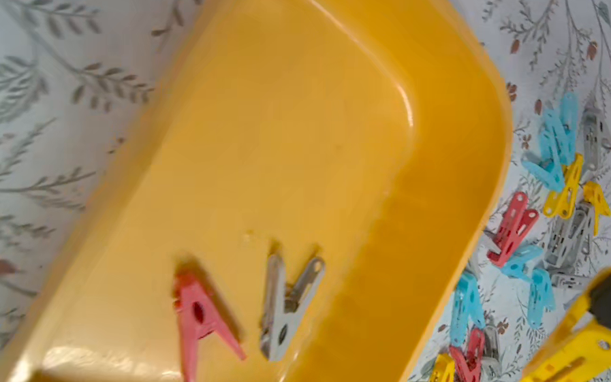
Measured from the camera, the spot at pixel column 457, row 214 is 233 millimetres away.
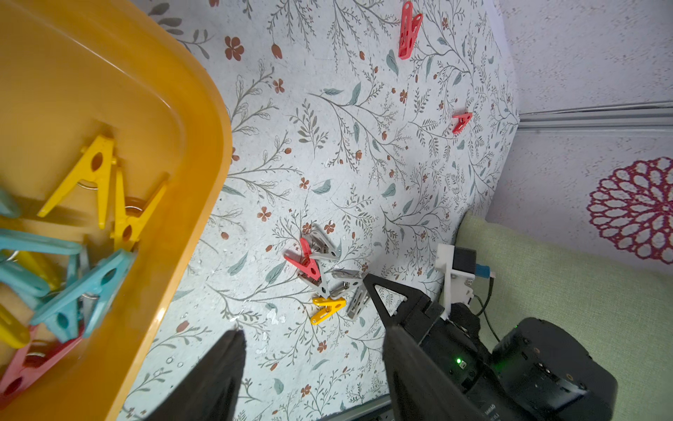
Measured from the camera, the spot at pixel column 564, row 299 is 426 millimetres away.
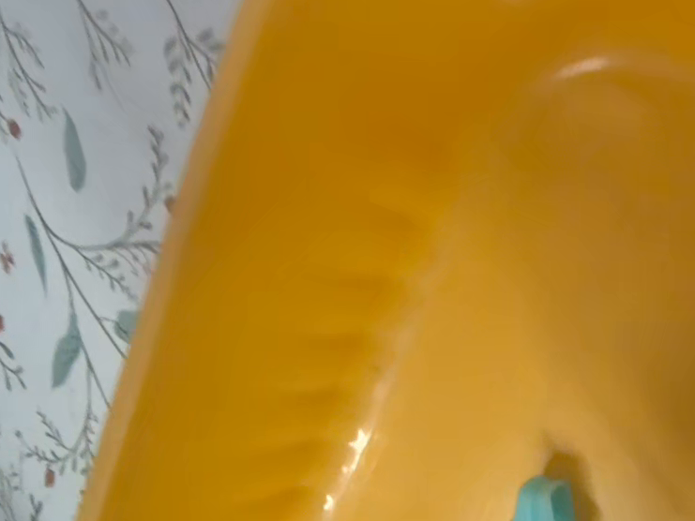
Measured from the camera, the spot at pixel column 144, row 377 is 123 millimetres away.
